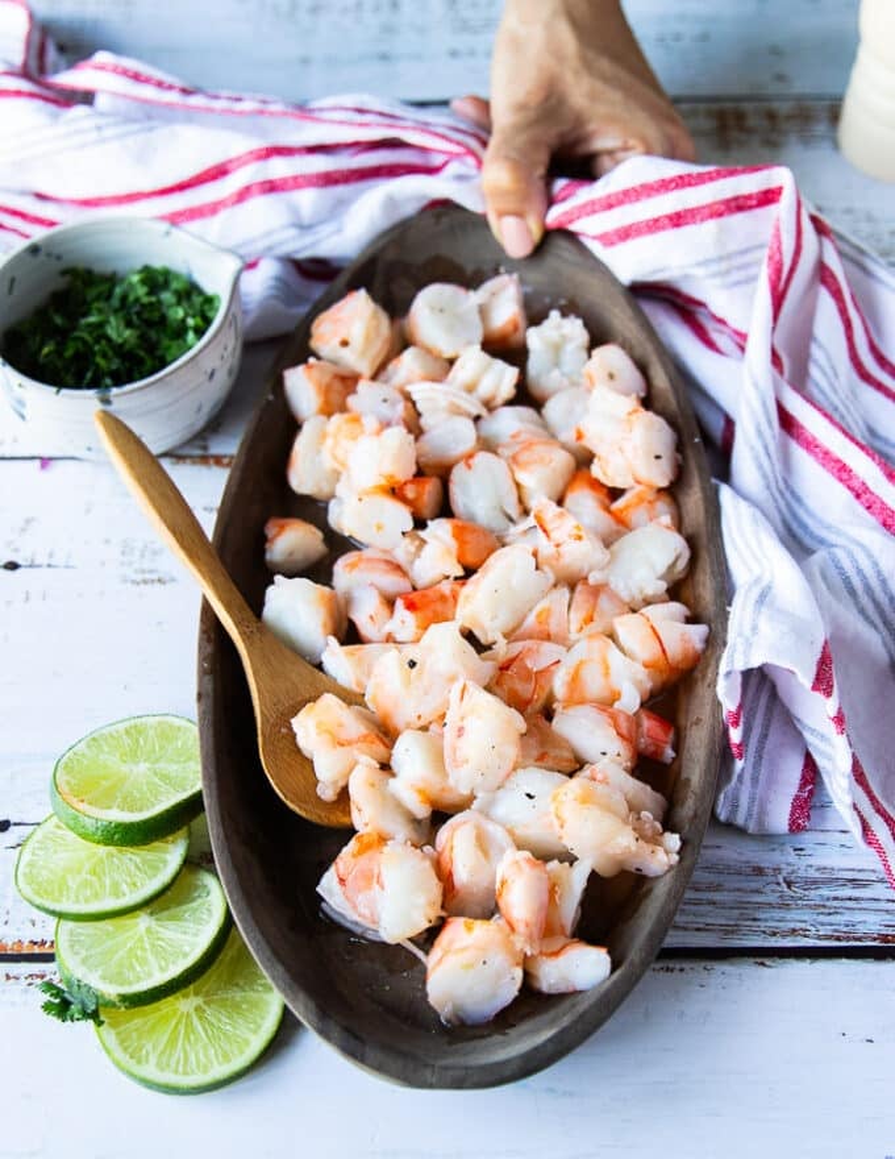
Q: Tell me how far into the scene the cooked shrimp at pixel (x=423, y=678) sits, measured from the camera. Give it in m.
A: 0.623
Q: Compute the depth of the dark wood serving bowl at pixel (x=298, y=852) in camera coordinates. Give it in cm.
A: 62.3
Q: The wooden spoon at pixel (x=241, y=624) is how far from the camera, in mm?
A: 643
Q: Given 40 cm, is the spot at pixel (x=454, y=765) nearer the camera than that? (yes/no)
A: No.
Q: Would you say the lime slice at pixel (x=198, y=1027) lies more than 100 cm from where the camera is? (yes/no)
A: No.
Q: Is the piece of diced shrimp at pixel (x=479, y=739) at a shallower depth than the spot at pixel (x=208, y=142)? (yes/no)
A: Yes.
